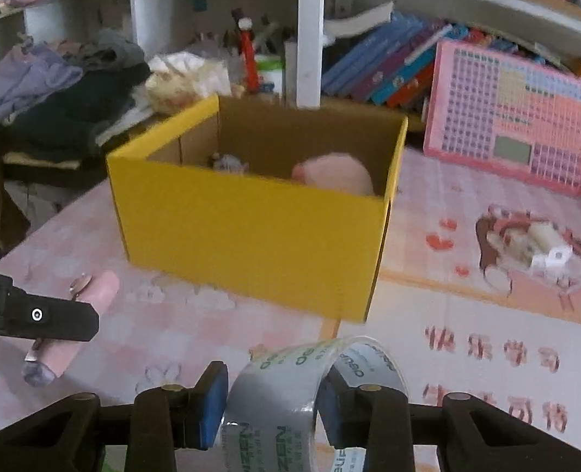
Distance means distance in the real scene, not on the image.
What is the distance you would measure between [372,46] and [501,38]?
24.9 cm

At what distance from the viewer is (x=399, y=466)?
2.34 inches

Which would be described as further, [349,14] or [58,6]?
[58,6]

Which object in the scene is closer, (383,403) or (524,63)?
(383,403)

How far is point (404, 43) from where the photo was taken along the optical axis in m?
0.685

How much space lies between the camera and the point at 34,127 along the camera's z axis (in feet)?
1.906

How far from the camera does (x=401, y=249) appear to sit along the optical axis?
1.425ft

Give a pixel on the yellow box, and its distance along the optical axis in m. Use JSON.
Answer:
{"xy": [250, 233], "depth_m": 0.324}

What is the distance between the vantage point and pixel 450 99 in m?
0.639

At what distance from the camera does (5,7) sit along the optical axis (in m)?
0.808

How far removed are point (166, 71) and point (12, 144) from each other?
0.330m

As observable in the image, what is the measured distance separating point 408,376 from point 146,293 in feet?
0.795

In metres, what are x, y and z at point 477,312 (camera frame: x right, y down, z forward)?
(0.181, 0.070, 0.357)

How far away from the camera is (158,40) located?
2.895 ft

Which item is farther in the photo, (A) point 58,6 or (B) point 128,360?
(A) point 58,6

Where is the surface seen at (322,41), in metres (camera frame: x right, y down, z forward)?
(0.059, -0.346, 0.664)

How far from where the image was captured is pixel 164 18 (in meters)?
0.877

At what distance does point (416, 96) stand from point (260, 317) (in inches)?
22.74
